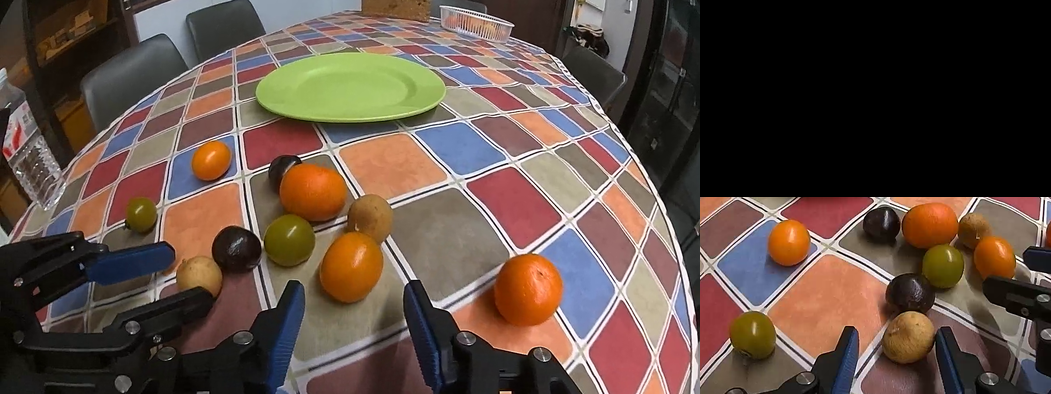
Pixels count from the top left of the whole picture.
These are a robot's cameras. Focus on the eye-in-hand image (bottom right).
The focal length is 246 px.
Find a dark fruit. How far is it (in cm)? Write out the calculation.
Position in the image: (909, 293)
Opposite edges: (885, 293), (935, 293)
Apparent size = 935 − 885 = 50 px
True size ≈ 2.9 cm
Depth = focal length × true size ÷ apparent size = 246 × 2.9 ÷ 50 = 14.3 cm
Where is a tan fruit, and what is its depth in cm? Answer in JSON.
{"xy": [908, 337], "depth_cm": 11.3}
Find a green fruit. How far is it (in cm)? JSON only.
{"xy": [753, 335], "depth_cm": 10.6}
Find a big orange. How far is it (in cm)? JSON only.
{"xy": [930, 224], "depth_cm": 15.6}
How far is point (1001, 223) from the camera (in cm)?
21.3
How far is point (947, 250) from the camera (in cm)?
15.1
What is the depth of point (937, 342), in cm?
11.2
